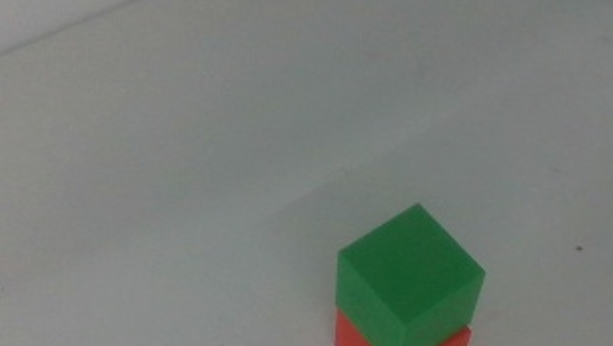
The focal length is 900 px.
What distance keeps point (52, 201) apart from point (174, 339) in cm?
13.3

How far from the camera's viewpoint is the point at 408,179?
58.6 centimetres

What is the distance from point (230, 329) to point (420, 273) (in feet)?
0.509

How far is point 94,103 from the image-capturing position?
63.8cm

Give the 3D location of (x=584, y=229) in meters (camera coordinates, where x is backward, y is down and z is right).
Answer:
(-0.554, 0.035, 0.172)

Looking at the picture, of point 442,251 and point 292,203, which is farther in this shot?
point 292,203

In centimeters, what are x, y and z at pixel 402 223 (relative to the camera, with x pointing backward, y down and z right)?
(-42.0, 2.3, 4.5)

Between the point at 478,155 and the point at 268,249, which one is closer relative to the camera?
the point at 268,249

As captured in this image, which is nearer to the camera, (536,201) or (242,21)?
(536,201)

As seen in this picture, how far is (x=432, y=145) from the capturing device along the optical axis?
1.977 feet

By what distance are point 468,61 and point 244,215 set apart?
202mm

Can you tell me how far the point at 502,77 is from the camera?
2.097ft

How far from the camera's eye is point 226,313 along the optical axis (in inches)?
20.79

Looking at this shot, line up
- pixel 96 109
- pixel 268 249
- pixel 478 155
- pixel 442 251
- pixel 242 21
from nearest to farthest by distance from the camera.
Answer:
1. pixel 442 251
2. pixel 268 249
3. pixel 478 155
4. pixel 96 109
5. pixel 242 21

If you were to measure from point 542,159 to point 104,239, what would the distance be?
11.23 inches

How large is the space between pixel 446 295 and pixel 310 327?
0.136 meters

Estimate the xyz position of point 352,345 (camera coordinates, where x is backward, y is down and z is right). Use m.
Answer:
(-0.471, 0.091, 0.024)

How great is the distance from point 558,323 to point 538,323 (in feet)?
0.038

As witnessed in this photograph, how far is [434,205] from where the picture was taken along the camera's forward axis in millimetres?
571

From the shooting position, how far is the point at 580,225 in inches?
21.90

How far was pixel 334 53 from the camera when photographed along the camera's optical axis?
26.03 inches

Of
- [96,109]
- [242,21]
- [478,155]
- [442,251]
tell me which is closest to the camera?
[442,251]

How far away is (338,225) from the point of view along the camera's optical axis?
0.566 metres
